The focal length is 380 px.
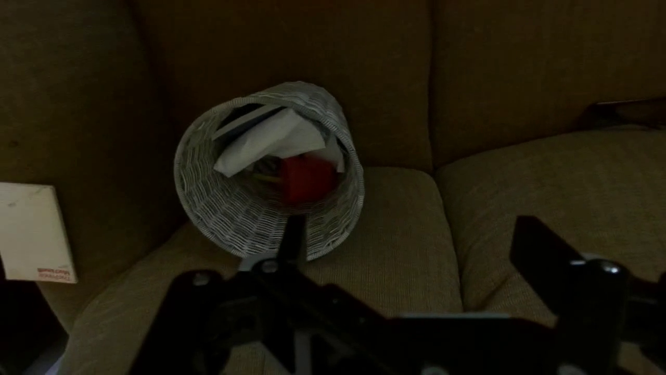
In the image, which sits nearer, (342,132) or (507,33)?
(342,132)

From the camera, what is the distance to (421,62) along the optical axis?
720 millimetres

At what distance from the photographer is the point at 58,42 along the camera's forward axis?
593 millimetres

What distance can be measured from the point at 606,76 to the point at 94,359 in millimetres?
1001

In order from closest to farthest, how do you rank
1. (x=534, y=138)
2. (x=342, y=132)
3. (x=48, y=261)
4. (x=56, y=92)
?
1. (x=342, y=132)
2. (x=56, y=92)
3. (x=48, y=261)
4. (x=534, y=138)

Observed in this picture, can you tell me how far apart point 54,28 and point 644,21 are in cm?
96.1

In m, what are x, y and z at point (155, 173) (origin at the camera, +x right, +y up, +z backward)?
(-0.361, 0.033, -0.766)

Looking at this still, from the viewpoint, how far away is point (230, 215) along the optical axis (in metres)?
0.651

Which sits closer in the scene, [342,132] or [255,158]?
[342,132]

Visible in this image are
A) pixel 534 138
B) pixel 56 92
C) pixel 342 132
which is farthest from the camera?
pixel 534 138

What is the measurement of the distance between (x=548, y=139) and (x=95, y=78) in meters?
0.833

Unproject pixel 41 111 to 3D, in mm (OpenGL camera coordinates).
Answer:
(-451, 120, -587)

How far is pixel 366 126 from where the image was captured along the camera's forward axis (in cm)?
77.8

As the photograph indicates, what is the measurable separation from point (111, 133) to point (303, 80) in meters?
0.360

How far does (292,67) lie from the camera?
0.740 metres

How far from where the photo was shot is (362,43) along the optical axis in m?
0.705

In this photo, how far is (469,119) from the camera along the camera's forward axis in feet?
2.486

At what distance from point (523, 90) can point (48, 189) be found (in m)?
0.838

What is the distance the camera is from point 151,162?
760mm

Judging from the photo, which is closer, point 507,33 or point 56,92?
point 56,92

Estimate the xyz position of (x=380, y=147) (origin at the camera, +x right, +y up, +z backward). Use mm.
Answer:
(94, 88, -795)

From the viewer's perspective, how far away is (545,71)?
2.298ft

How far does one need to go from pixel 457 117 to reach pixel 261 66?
1.308ft
